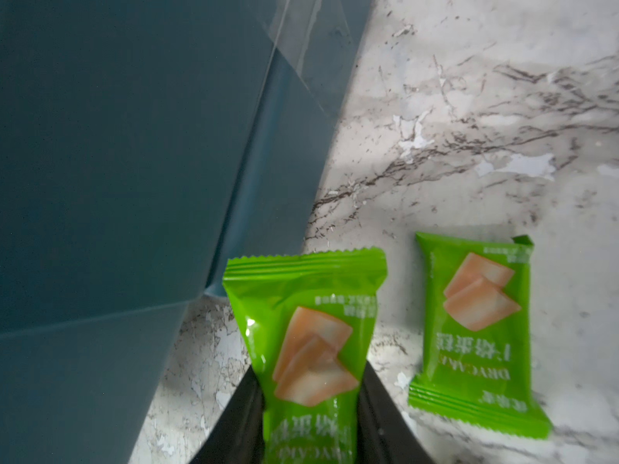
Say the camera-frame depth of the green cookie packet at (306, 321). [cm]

7.3 centimeters

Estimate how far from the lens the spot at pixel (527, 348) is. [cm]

11.1 centimeters

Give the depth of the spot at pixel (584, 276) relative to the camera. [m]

0.120 meters

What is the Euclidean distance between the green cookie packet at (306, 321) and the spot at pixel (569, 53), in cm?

17.6 centimeters

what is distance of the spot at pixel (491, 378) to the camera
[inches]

4.5 inches

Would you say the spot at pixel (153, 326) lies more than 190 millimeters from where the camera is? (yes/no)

no

